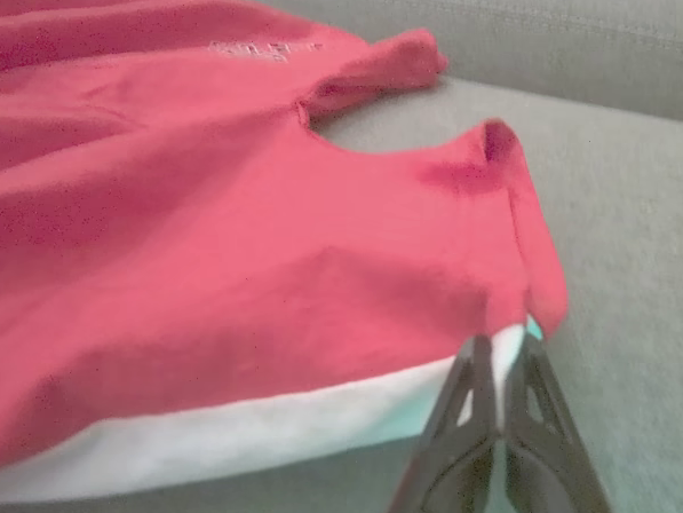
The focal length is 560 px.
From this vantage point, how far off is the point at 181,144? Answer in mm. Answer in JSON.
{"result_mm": 216}

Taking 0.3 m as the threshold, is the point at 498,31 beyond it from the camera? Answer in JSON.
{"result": true}

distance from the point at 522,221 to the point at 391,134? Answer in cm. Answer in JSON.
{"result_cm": 9.6}

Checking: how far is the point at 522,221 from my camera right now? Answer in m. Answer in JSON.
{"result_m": 0.171}

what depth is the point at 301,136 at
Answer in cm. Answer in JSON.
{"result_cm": 23.3}

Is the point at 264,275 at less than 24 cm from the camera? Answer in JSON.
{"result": true}

